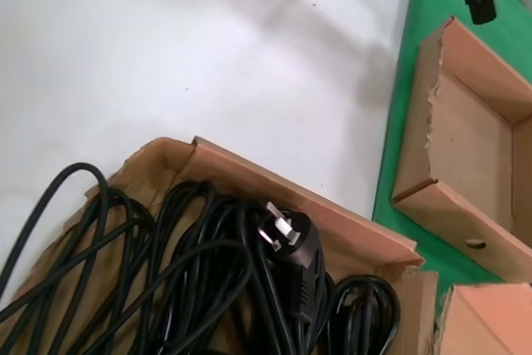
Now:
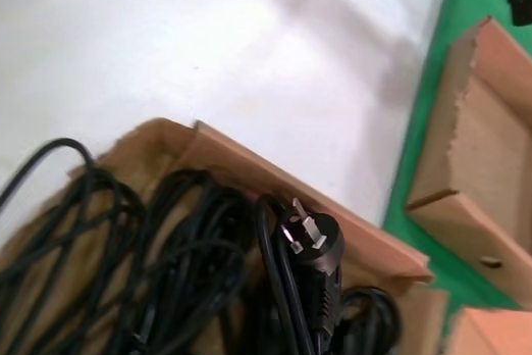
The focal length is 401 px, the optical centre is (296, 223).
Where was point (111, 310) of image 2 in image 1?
[134, 313]
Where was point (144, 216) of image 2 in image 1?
[154, 227]
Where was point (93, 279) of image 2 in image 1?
[114, 287]
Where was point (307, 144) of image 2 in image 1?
[295, 149]
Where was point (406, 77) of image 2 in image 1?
[381, 79]
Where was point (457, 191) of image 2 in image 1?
[436, 180]
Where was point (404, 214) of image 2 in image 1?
[391, 206]
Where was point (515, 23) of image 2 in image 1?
[475, 22]
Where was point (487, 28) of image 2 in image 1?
[451, 27]
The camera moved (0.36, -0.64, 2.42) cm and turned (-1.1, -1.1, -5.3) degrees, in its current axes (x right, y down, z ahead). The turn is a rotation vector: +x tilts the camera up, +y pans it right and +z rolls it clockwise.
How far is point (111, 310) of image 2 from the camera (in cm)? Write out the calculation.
Match in image 1: (134, 313)
Lens distortion: small
Without the rotation = (134, 313) rotated by (1.1, 1.1, 5.3) degrees = (136, 290)
Shift in x = 136 - 111 = 25 px
Pixels from centre = 136 - 296 = -160 px
Depth = (focal length * move right - pixels from centre * move ahead) / shift = (401 * 0.36 - (-160) * 2.42) / 25 = (144.36 - (-387.2)) / 25 = 531.56 / 25 = 21.3 cm
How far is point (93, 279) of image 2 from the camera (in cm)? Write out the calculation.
Match in image 1: (114, 287)
Lens distortion: small
Without the rotation = (114, 287) rotated by (1.1, 1.1, 5.3) degrees = (119, 262)
Shift in x = 119 - 93 = 26 px
Pixels from centre = 119 - 296 = -177 px
Depth = (focal length * move right - pixels from centre * move ahead) / shift = (401 * 0.36 - (-177) * 2.42) / 26 = (144.36 - (-428.34)) / 26 = 572.7 / 26 = 22.0 cm
